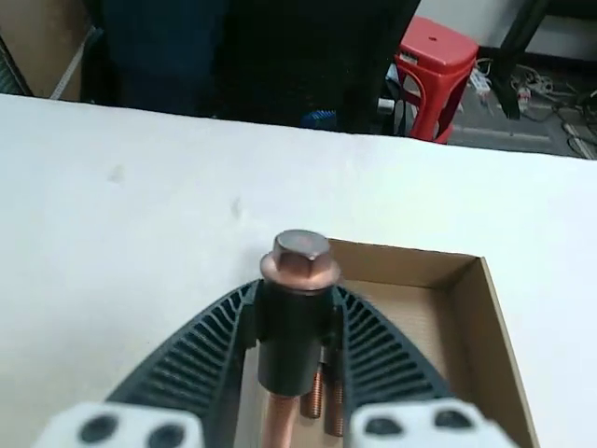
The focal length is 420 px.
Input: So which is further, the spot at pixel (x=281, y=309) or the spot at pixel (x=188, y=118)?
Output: The spot at pixel (x=188, y=118).
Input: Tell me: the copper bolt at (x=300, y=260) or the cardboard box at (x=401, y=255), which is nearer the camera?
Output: The copper bolt.
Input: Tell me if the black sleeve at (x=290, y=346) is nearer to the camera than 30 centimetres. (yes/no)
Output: Yes.
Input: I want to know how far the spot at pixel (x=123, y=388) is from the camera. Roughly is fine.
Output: Roughly 8 centimetres.
